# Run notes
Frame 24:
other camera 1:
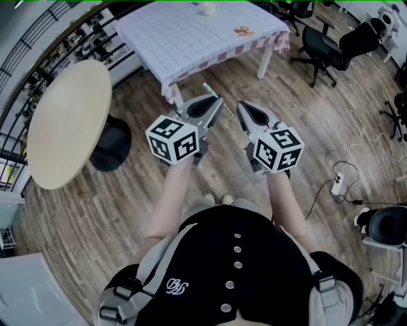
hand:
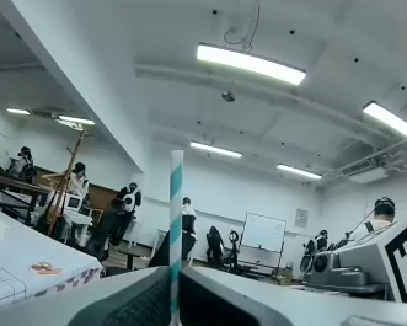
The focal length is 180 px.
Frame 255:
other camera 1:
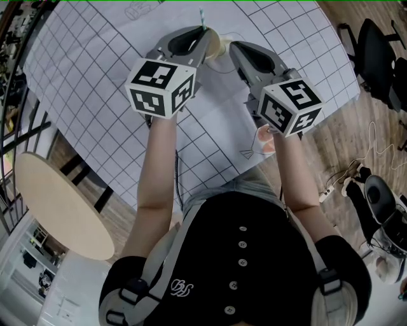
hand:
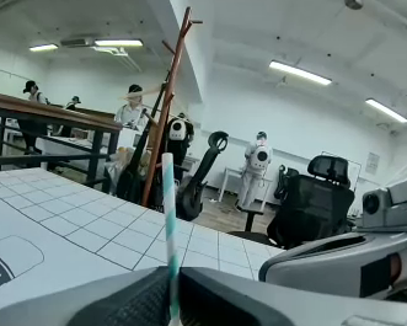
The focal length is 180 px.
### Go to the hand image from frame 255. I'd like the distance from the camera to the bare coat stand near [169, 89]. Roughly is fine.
89 centimetres

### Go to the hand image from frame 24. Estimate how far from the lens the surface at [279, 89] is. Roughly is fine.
312 centimetres

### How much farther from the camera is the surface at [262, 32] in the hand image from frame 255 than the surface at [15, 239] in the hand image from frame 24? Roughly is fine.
257 centimetres

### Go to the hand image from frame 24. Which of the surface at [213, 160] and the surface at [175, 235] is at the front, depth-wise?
The surface at [175, 235]

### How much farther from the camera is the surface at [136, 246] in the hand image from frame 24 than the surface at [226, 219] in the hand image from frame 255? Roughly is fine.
149 centimetres

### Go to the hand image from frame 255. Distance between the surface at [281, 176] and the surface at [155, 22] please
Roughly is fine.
436 centimetres

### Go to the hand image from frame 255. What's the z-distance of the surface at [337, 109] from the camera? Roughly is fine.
436 centimetres

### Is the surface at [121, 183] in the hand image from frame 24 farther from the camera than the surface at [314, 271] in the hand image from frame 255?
Yes

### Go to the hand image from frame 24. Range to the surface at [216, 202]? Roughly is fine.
520 centimetres

